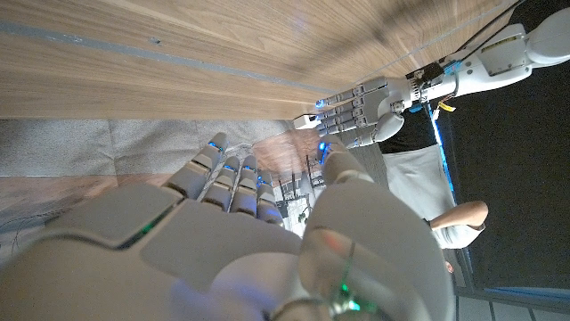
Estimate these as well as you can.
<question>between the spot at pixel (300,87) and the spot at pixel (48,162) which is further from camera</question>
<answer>spot at pixel (300,87)</answer>
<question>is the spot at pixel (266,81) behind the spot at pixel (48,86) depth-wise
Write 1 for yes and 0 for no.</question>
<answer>1</answer>
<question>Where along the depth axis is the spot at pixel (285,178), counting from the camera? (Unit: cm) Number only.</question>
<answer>92.4</answer>
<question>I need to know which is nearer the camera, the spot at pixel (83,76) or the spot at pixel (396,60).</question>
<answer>spot at pixel (83,76)</answer>
